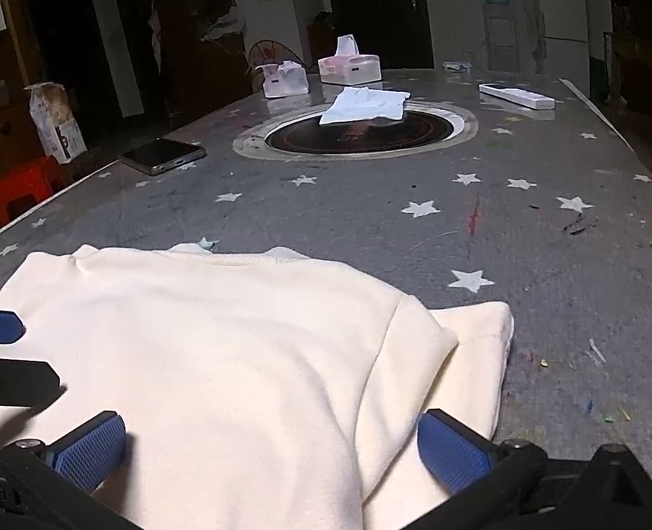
Question: What's the camera's distance to the spot at pixel (417, 360)? No need to be exact.
Answer: 16 cm

Question: What's the camera's distance to the spot at pixel (631, 392)? No need to be exact.
Answer: 16 cm

Question: What's the camera's distance to the spot at pixel (286, 386)? No need to be exact.
Answer: 16 cm

Question: What's the camera's distance to the spot at pixel (42, 79)? No need to be exact.
Answer: 209 cm

Question: What's the camera's distance to the spot at pixel (115, 28)? No need to be exact.
Answer: 399 cm

